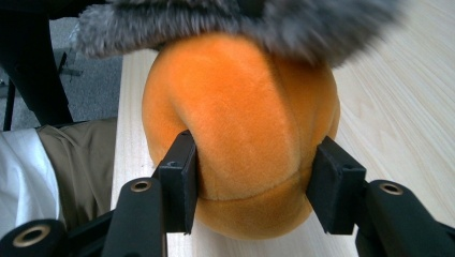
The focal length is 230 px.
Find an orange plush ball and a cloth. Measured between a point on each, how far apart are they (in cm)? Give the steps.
Orange plush ball: at (251, 99), depth ≈ 7.5 cm
Cloth: at (29, 187), depth ≈ 23.3 cm
Difference across the image ≈ 21.8 cm
Depth difference = 23.3 - 7.5 = 15.8 cm
Straight-line distance = √(difference across the image² + depth difference²) = √(21.8² + 15.8²) = 26.9 cm
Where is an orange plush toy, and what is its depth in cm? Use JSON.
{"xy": [240, 88], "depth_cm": 7.4}
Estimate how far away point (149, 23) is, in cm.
9.8
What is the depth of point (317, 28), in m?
0.06
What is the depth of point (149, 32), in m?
0.09
